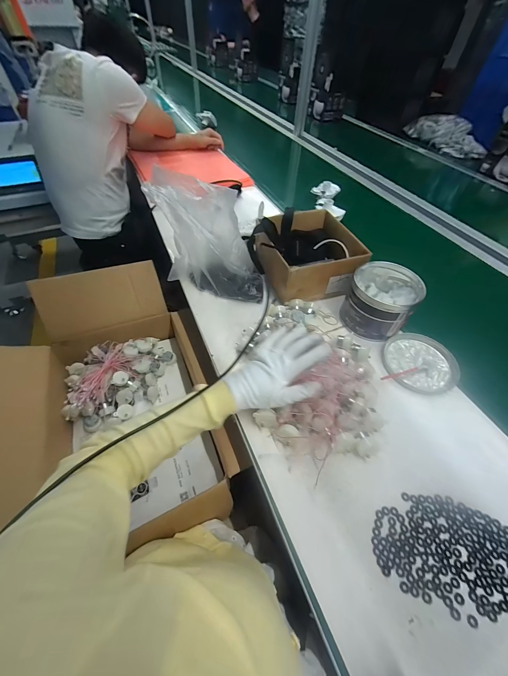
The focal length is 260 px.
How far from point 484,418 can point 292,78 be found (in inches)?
80.83

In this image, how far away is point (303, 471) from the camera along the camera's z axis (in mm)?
376

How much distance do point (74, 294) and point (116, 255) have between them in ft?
1.602

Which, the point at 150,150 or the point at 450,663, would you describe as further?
the point at 150,150

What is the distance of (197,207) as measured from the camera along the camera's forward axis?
508mm

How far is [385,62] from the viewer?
125.0 cm

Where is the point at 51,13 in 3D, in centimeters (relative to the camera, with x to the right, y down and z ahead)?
(-82.4, -132.3, 106.9)

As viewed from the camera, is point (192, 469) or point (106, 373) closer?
point (192, 469)

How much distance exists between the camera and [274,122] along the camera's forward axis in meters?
1.535

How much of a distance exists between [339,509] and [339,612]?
0.098 metres

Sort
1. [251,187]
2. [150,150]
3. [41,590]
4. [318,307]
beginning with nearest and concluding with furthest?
[41,590] < [318,307] < [251,187] < [150,150]

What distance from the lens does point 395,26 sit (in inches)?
45.81

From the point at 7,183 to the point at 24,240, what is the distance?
2.378ft

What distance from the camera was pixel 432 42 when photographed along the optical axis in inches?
42.74

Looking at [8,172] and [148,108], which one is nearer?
[148,108]

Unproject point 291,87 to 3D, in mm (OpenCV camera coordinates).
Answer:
(229, -1525, 1596)

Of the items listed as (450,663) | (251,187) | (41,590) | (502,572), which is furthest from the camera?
(251,187)

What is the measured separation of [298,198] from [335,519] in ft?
5.080

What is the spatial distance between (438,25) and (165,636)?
6.190 feet

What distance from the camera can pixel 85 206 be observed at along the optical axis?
88.4 cm

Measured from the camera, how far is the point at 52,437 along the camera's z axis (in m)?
0.475

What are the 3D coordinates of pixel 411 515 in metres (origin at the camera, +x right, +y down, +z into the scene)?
(0.210, 0.238, 0.351)

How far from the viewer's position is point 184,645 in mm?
163
